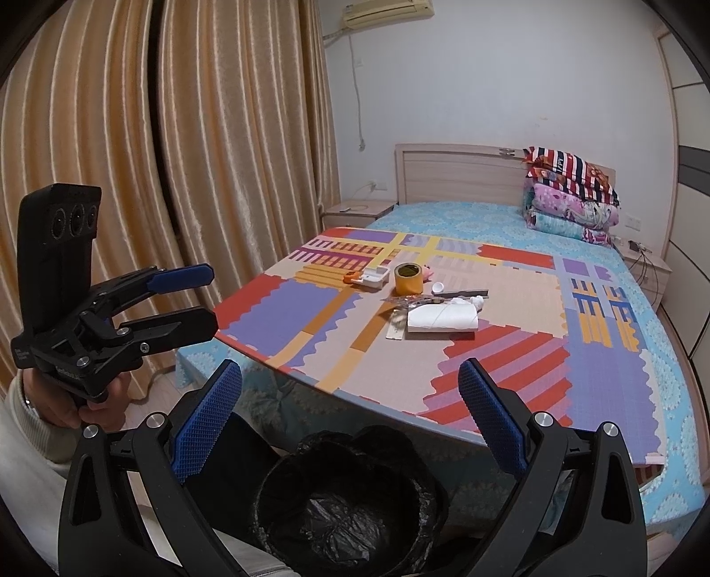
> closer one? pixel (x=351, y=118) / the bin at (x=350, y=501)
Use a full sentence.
Between the bin at (x=350, y=501) and pixel (x=351, y=118), the nearer to the camera turns out to be the bin at (x=350, y=501).
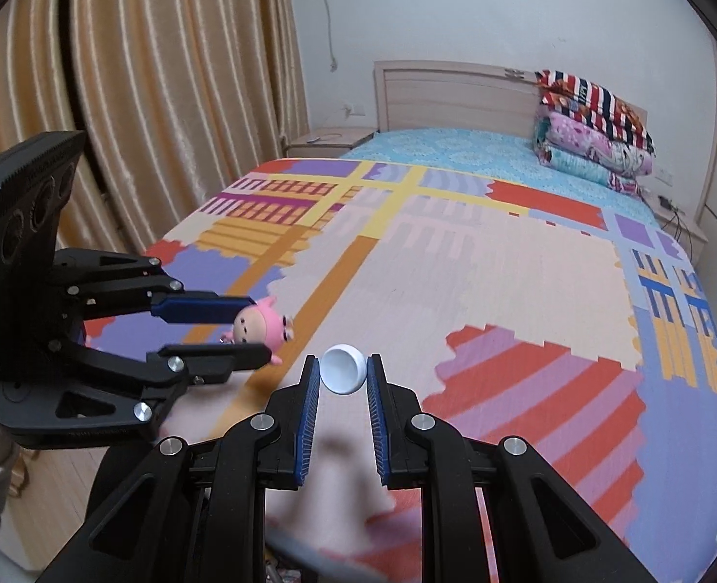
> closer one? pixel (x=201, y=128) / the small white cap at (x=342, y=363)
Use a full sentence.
Between the small white cap at (x=342, y=363) and pixel (x=201, y=128), the nearer to the camera turns out to be the small white cap at (x=342, y=363).
